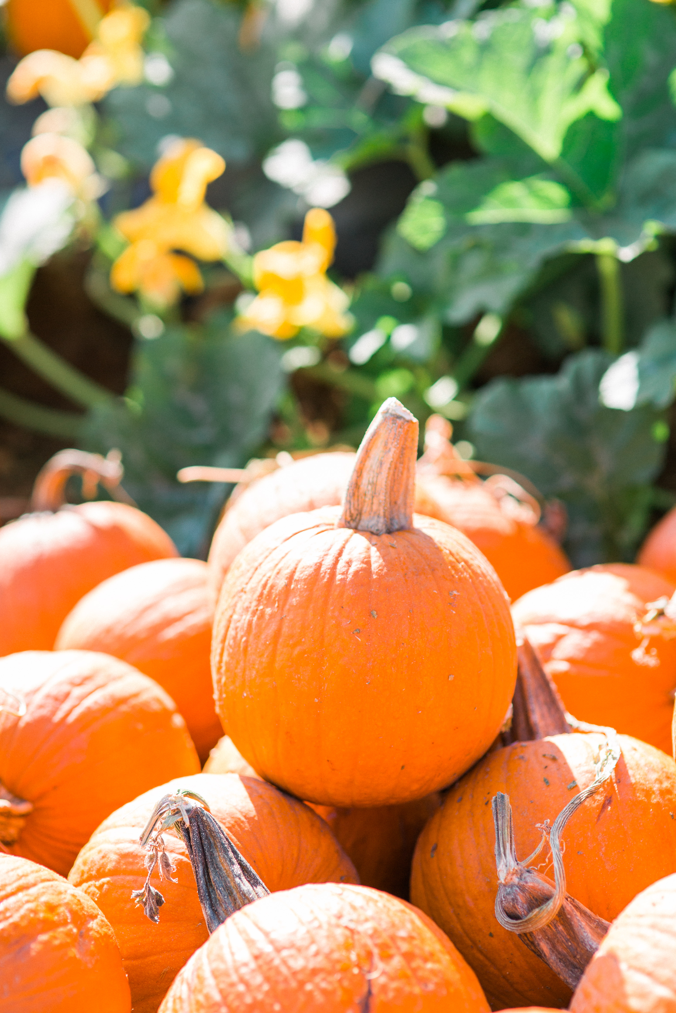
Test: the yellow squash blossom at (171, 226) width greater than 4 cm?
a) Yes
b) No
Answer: a)
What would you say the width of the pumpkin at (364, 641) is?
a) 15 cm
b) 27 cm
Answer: a)
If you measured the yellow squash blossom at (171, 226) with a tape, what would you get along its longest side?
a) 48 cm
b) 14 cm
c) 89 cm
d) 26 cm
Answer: b)
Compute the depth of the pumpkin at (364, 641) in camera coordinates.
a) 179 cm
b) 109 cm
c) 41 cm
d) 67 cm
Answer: d)
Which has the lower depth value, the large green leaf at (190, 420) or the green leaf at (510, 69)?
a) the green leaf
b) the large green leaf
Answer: a)
